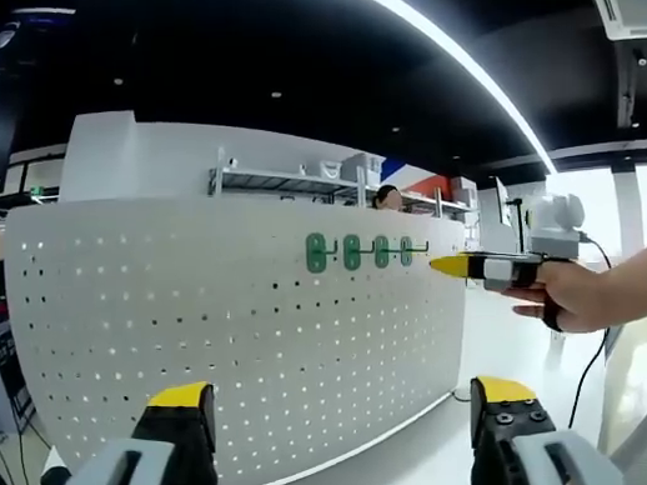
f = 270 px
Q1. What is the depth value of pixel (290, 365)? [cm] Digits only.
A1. 27.5

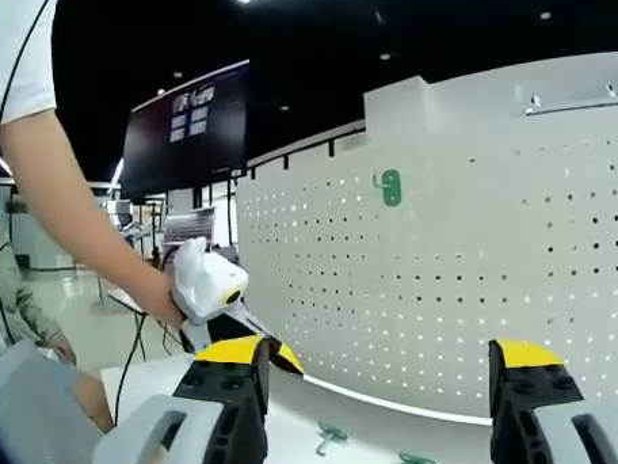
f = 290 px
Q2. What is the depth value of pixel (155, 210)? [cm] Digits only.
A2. 356.8

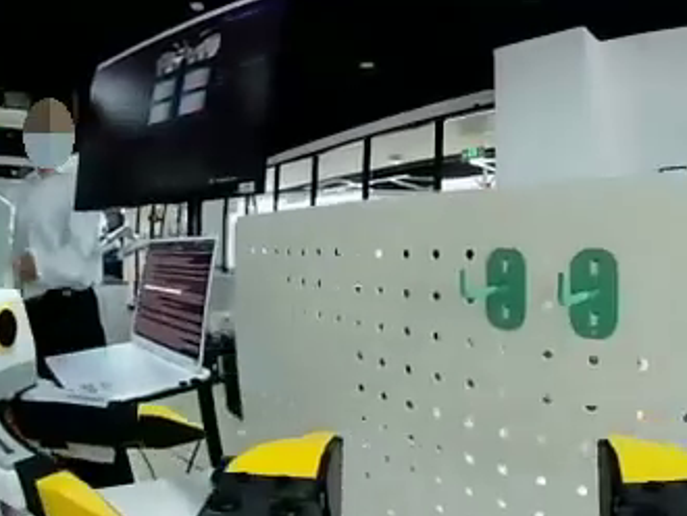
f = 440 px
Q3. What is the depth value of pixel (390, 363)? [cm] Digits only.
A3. 30.3

